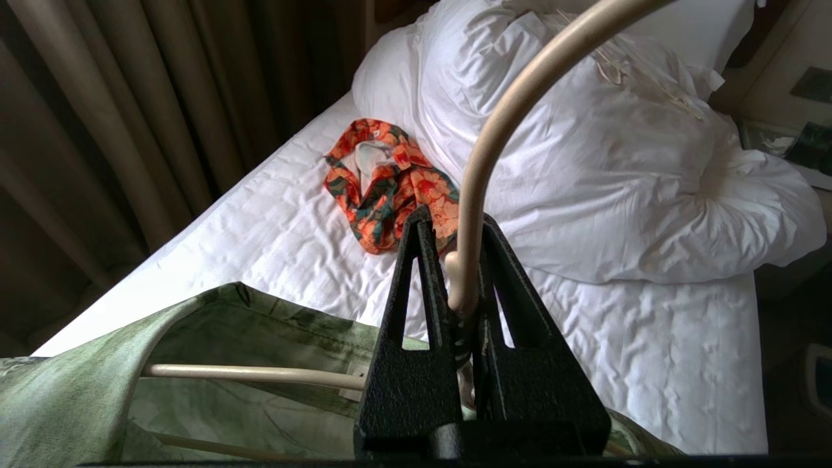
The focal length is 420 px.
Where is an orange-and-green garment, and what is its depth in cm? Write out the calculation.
Pixel: (390, 182)
Edges: (347, 220), (433, 166)
Apparent span = sqrt((433 - 347)^2 + (220 - 166)^2) = 102 px
True span ≈ 22.9 cm
Distance = focal length * true span / apparent span = 420 * 22.9 / 102 = 94.3 cm
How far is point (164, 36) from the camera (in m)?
1.34
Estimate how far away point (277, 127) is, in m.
1.88
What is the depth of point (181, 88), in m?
1.44
